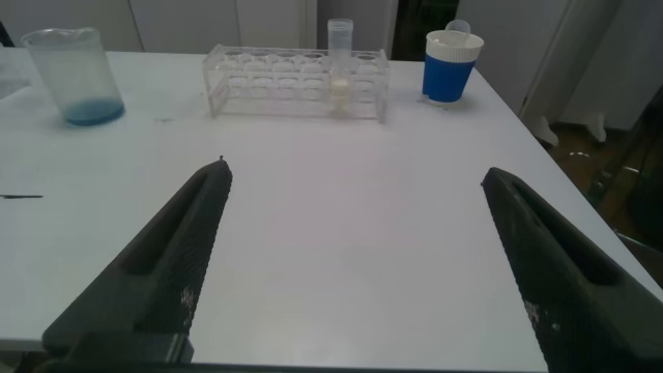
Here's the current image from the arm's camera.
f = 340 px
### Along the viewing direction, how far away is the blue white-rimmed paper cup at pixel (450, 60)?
45.5 cm

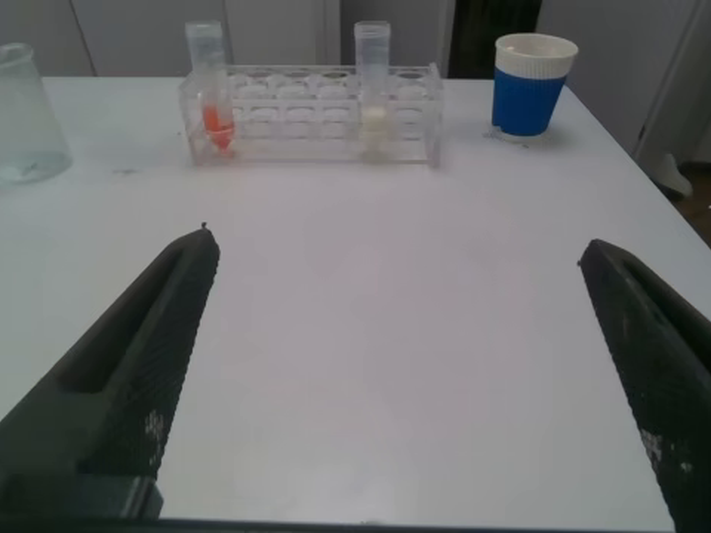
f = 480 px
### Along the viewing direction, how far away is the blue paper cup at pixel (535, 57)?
44.2 cm

